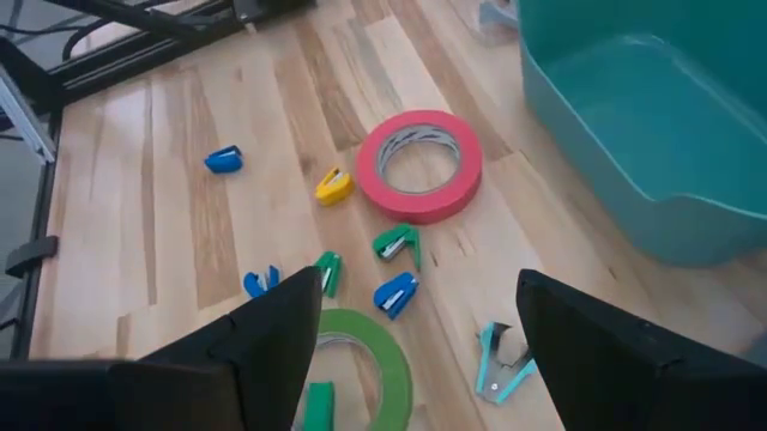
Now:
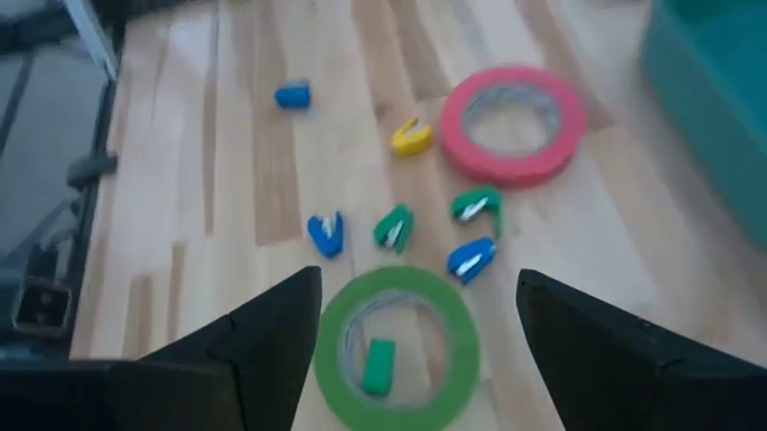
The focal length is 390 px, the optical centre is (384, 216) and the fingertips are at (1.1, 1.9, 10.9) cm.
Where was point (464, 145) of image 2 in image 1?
[380, 188]
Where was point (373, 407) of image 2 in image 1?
out of view
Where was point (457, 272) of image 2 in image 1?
[383, 308]
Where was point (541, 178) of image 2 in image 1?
[451, 210]
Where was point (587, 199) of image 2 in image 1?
[496, 223]
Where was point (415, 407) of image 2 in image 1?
out of view
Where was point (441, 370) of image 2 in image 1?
[376, 404]
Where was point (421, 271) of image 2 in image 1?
[351, 311]
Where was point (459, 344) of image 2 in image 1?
[388, 377]
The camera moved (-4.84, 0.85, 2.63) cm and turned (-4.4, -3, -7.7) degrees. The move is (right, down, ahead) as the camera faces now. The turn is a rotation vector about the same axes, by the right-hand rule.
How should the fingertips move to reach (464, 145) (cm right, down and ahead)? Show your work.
Match in image 1: (380, 188)
Lens distortion: small
Without the rotation = (380, 188) rotated by (4.4, 3, 7.7) degrees = (406, 159)
Disparity in x = 406 − 464 = -58 px
Pixels from centre = 406 − 384 = 22 px
Depth = (focal length × move right − pixels from centre × move ahead) ÷ disparity = (390 × (-4.84) − 22 × 2.63) ÷ (-58) = (-1887.6 − 57.86) ÷ (-58) = -1945.46 ÷ (-58) = 33.5 cm
Right of the camera = (x − centre x) × depth ÷ focal length = (464 − 384) × 33.5 ÷ 390 = 6.9 cm
Down from the camera = (y − centre y) × depth ÷ focal length = (145 − 216) × 33.5 ÷ 390 = -6.1 cm
Offset = (right, down, depth) − fingertips = (6.9, -6.1, 33.5) − (1.1, 1.9, 10.9) = (5.8, -8.0, 22.6) cm
Would closing now pinch that exact spot? no
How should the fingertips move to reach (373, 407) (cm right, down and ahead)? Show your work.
Match in image 1: out of view, so can't triangulate
Estimated depth ≈ 26.2 cm
Right of the camera = (x − centre x) × depth ÷ focal length = (373 − 384) × 26.2 ÷ 390 = -0.7 cm
Down from the camera = (y − centre y) × depth ÷ focal length = (407 − 216) × 26.2 ÷ 390 = 12.8 cm
Offset = (right, down, depth) − fingertips = (-0.7, 12.8, 26.2) − (1.1, 1.9, 10.9) = (-1.8, 10.9, 15.3) cm
Would closing now pinch that exact spot? no
